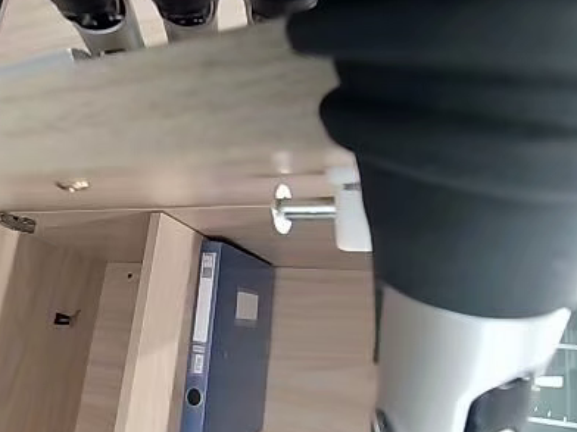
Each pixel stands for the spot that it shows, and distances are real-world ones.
> How far from point (364,184) is point (324,47)?
2.2 cm
> How far from point (418,393) is point (505,329)?
1.8 cm
> How far from point (255,40) is point (404,131)?
A: 5.5 cm B: 10.8 cm
A
> Camera distance of point (364,184)?
A: 28.8 cm B: 56.2 cm C: 7.6 cm D: 14.8 cm
C
> Please verify whether the lens is less than 3 cm from point (324,47).
A: Yes B: No
B
> How far off is point (418,393) from whoever took this picture?
A: 8.0 cm B: 15.5 cm C: 29.8 cm
A
> Is point (404,131) less than 3.3 cm from the camera?
A: Yes B: No
B
